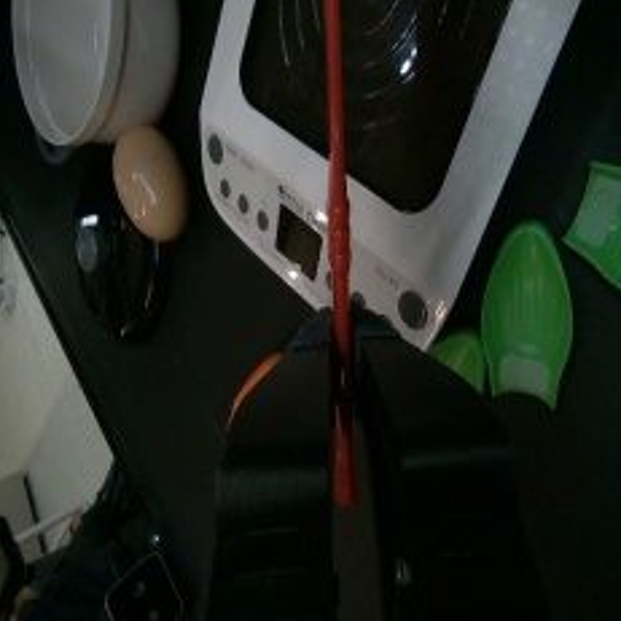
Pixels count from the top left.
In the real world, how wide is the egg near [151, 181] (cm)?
Best guess: 3.8 centimeters.
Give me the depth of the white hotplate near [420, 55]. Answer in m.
It's 0.160 meters away.
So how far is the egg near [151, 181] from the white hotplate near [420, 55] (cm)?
Somewhere around 16.9 centimeters.
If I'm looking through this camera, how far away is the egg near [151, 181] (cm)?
I'd say 25.2 centimeters.
